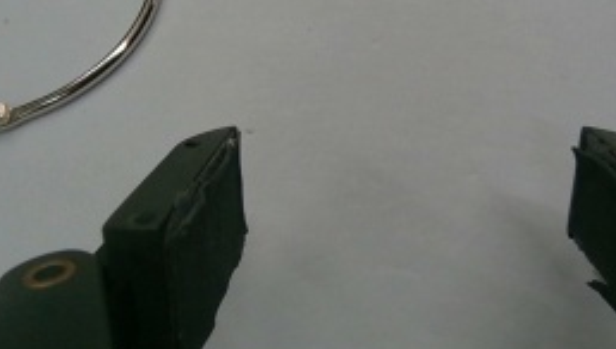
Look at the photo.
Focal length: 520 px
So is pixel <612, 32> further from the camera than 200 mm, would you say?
No

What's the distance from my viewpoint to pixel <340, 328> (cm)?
11.0 cm

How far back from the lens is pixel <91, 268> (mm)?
65 mm

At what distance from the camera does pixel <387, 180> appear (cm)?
12.2 cm

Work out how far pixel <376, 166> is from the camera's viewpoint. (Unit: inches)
4.9 in

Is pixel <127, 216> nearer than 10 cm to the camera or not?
Yes

